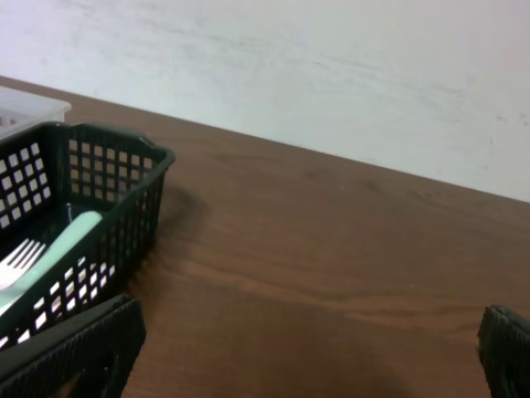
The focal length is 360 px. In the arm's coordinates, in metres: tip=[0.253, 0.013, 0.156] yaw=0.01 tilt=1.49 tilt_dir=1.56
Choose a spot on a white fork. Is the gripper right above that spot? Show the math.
White fork: at (10, 269)
Where the gripper would land: below the picture
Error right in the picture ~ -0.207 m
Error up in the picture ~ 0.141 m
Picture right, in the arm's axes = (cos(yaw), sin(yaw)) = (cos(0.01), sin(0.01)) = (1.000, 0.010)
Picture up, in the arm's axes = (-sin(yaw), cos(yaw)) = (-0.010, 1.000)
Move = error right * picture right + error up * picture up = -0.207 * (1.000, 0.010) + 0.141 * (-0.010, 1.000) = (-0.208, 0.139) m
New position = tip + move = (0.253, 0.013) + (-0.208, 0.139) = (0.045, 0.152) m
Distance to move = sqrt((-0.208)**2 + 0.139**2) = 0.250 m
Lined up (within 0.02 m)? 0.250 >= 0.02, so no
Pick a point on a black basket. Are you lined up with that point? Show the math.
Black basket: at (62, 170)
Where the gripper would land: below the picture
Error right in the picture ~ -0.221 m
Error up in the picture ~ 0.239 m
Picture right, in the arm's axes = (cos(yaw), sin(yaw)) = (cos(0.01), sin(0.01)) = (1.000, 0.010)
Picture up, in the arm's axes = (-sin(yaw), cos(yaw)) = (-0.010, 1.000)
Move = error right * picture right + error up * picture up = -0.221 * (1.000, 0.010) + 0.239 * (-0.010, 1.000) = (-0.223, 0.237) m
New position = tip + move = (0.253, 0.013) + (-0.223, 0.237) = (0.030, 0.250) m
Distance to move = sqrt((-0.223)**2 + 0.237**2) = 0.325 m
Lined up (within 0.02 m)? 0.325 >= 0.02, so no
